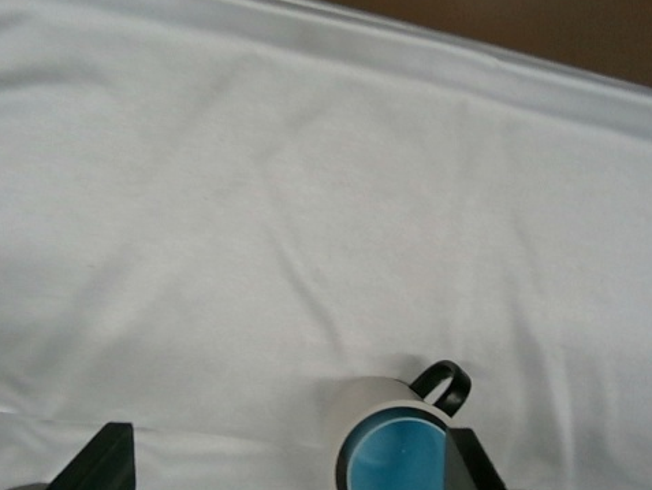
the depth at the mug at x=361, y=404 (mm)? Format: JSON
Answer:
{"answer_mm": 372}
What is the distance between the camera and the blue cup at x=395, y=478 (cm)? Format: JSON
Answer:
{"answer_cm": 34.9}
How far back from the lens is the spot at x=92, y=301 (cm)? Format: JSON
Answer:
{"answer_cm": 40.9}
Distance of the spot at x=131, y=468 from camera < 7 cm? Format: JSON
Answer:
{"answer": false}
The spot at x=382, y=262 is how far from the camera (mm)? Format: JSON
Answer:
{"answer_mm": 431}
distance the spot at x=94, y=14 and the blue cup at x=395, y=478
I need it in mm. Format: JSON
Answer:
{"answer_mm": 409}
